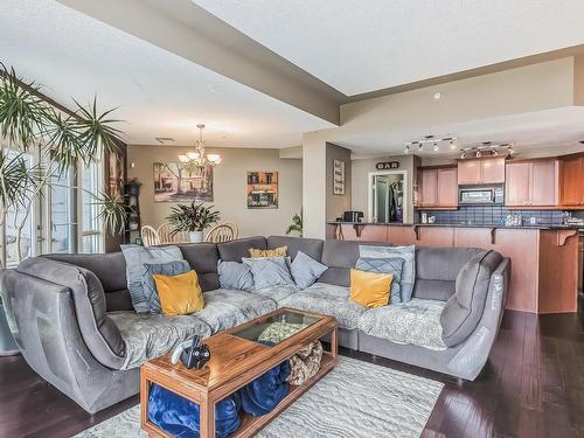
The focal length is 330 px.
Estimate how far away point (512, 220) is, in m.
6.230
